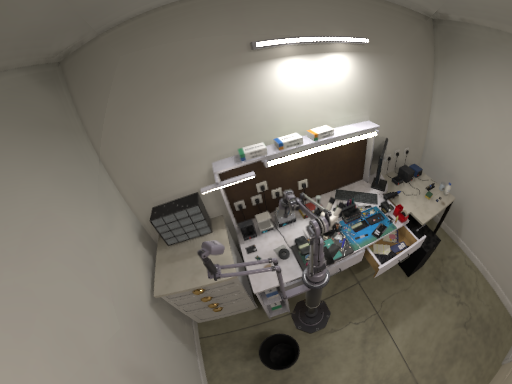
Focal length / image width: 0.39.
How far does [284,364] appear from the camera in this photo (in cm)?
129.5

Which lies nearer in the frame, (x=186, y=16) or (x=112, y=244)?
(x=186, y=16)

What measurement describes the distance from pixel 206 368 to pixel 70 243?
5.351ft

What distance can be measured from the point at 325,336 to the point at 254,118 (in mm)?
1927

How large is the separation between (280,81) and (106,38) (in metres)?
1.157

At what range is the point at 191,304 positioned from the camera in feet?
4.439

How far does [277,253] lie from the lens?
1420 millimetres

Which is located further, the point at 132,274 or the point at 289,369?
the point at 289,369

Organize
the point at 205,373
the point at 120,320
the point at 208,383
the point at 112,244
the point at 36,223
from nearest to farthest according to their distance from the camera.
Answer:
the point at 36,223 < the point at 120,320 < the point at 112,244 < the point at 208,383 < the point at 205,373

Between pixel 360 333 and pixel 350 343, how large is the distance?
0.440ft

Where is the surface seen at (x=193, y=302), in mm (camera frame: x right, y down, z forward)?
(-486, 859, 1348)

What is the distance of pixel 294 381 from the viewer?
1.150 metres

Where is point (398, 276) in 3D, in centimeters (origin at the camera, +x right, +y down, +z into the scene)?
(154.0, 91.3, 165.6)

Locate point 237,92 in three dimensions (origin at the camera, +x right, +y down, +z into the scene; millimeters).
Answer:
(-116, -622, 1148)

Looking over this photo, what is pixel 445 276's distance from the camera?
55.35 inches

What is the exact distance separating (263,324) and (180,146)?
1734mm

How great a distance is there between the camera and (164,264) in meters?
1.347

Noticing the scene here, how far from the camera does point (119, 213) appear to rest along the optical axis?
3.981 ft

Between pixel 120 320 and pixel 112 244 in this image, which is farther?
pixel 112 244

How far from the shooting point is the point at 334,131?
1.409 m

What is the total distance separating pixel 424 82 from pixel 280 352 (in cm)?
306.3

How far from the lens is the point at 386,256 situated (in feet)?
4.117

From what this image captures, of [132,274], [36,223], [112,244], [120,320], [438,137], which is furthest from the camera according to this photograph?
[438,137]
